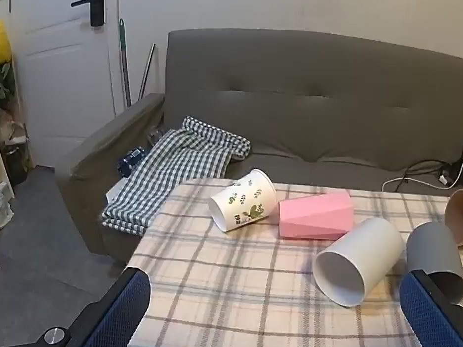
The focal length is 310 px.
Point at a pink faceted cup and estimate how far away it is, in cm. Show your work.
Pixel: (316, 215)
Edges: (278, 224), (353, 213)
Apparent span = √((353 − 278)² + (224 − 213)²) = 76 px
Physical span ≈ 9.9 cm
Distance = focal length × physical span / apparent span = 310 × 9.9 / 76 = 40.4 cm
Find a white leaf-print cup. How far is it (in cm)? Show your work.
Pixel: (241, 200)
Edges: (232, 184), (255, 221)
Apparent span = √((255 − 232)² + (221 − 184)²) = 44 px
Physical span ≈ 6.0 cm
Distance = focal length × physical span / apparent span = 310 × 6.0 / 44 = 42.3 cm
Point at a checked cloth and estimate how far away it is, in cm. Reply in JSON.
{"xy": [181, 168], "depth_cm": 88.8}
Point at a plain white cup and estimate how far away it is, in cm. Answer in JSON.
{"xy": [357, 260], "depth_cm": 29.6}
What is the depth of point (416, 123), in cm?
100.2
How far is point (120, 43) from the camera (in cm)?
100.2
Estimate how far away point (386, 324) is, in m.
0.300
